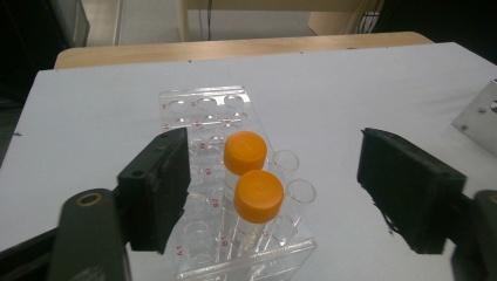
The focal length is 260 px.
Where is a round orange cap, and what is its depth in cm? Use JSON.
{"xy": [258, 200], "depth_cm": 10.5}
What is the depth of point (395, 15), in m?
1.337
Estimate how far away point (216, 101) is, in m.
0.226
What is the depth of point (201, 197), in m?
0.160
